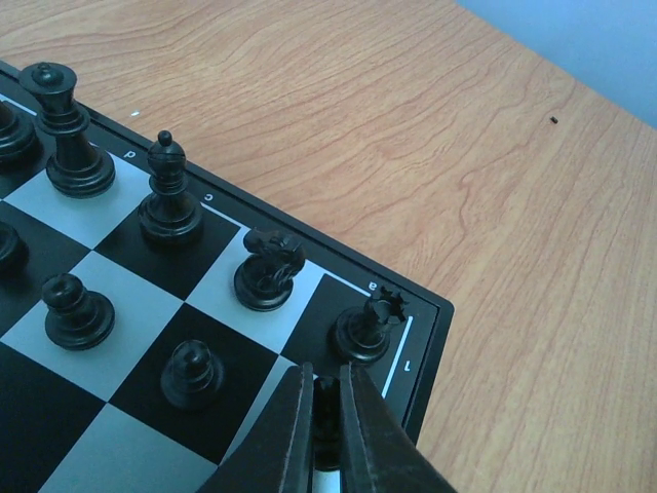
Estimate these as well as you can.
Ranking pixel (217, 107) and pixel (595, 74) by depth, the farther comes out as pixel (595, 74).
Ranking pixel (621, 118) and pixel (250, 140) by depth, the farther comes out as pixel (621, 118).
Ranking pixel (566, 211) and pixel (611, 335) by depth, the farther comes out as pixel (566, 211).
